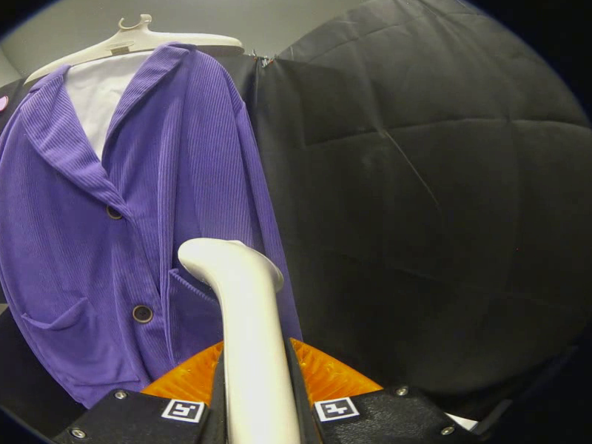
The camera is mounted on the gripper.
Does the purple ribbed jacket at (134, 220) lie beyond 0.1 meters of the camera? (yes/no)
yes
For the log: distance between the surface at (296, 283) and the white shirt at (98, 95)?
about 0.876 meters
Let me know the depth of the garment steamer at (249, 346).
about 0.100 meters
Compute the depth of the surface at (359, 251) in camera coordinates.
about 0.642 meters
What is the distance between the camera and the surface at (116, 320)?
about 0.183 meters
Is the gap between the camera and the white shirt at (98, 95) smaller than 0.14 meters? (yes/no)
no
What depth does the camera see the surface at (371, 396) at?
about 0.063 meters
